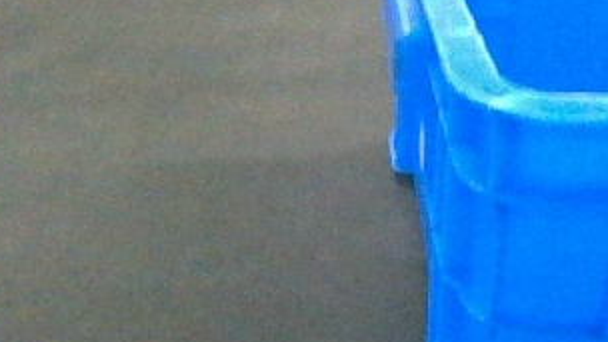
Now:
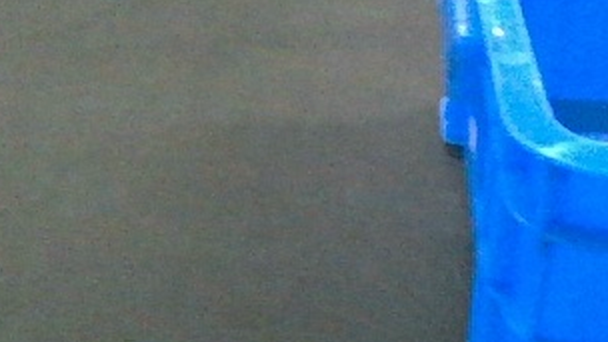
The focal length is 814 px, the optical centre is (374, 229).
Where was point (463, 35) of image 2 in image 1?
[406, 34]
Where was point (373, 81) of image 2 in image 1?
[321, 120]
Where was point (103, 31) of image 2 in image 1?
[46, 82]
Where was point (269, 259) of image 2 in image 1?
[218, 286]
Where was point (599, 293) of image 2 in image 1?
[557, 262]
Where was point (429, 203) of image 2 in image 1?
[381, 229]
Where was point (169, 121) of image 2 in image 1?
[114, 161]
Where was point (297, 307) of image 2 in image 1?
[248, 330]
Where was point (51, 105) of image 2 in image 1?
out of view
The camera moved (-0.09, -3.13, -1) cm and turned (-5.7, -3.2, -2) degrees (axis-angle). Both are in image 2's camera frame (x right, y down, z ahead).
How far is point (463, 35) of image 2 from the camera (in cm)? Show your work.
Match in image 1: (406, 34)
Lens distortion: small
Corrected for the turn = (406, 34) rotated by (5.7, 3.2, 2) degrees = (462, -53)
Disparity in y = -53 − 35 = -88 px
Pixels from centre = -53 − 229 = -282 px
Depth = (focal length × move down − pixels from centre × move ahead) / disparity = (814 × (-3.13) − (-282) × (-1)) / (-88) = (-2547.82 − 282) / (-88) = -2829.82 / (-88) = 32.2 cm
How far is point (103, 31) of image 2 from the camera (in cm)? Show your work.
Match in image 1: (46, 82)
Lens distortion: small
Corrected for the turn = (46, 82) rotated by (5.7, 3.2, 2) degrees = (97, -10)
Disparity in y = -10 − 31 = -41 px
Pixels from centre = -10 − 229 = -239 px
Depth = (focal length × move down − pixels from centre × move ahead) / disparity = (814 × (-3.13) − (-239) × (-1)) / (-41) = (-2547.82 − 239) / (-41) = -2786.82 / (-41) = 68.0 cm
